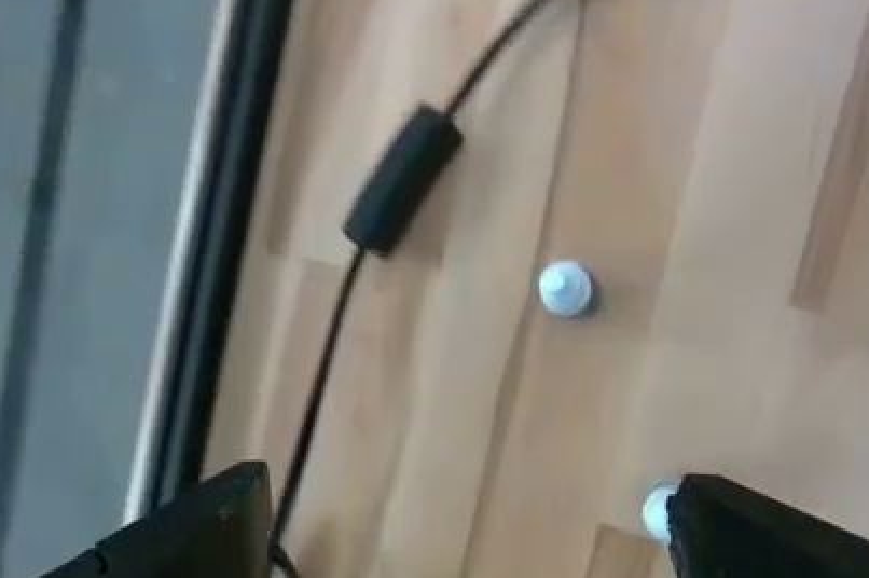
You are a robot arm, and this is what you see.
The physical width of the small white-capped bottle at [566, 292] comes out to 0.022 metres.
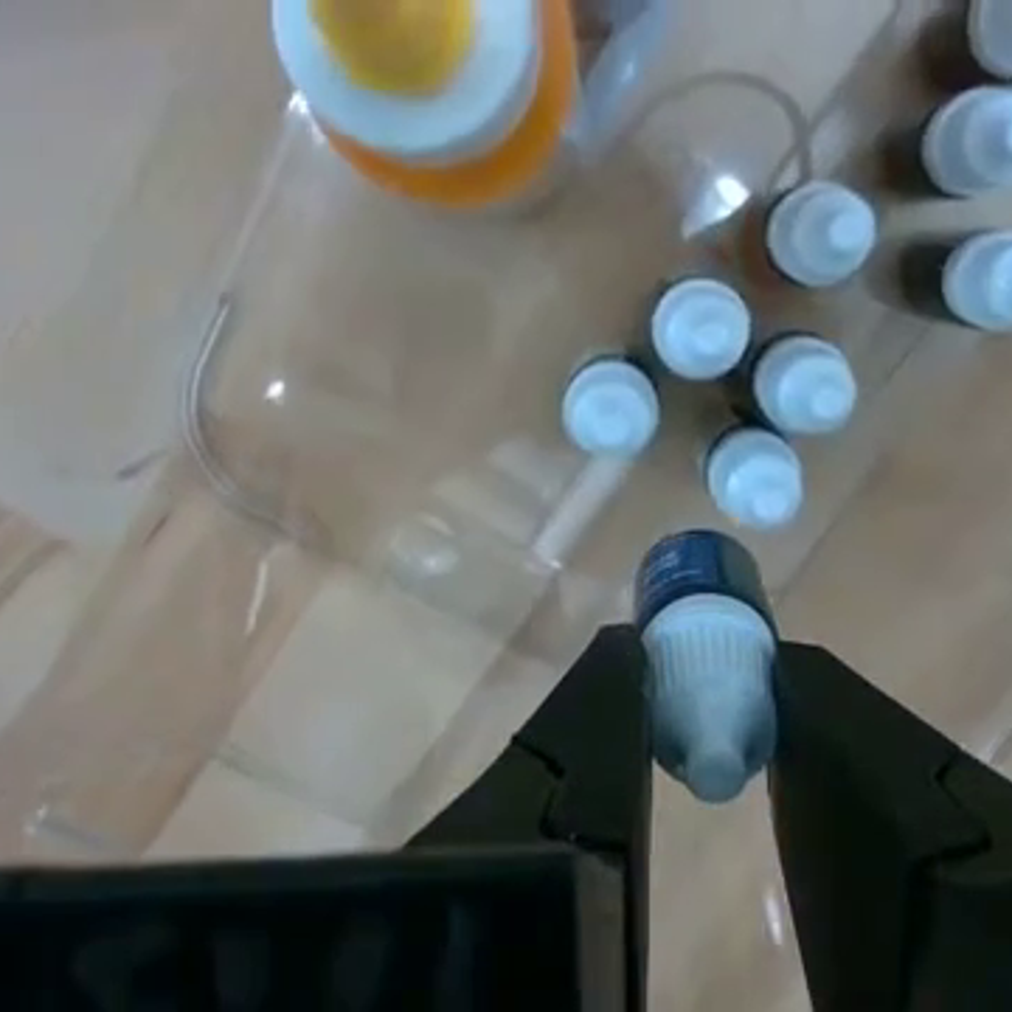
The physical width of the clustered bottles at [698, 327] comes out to 0.018 metres.
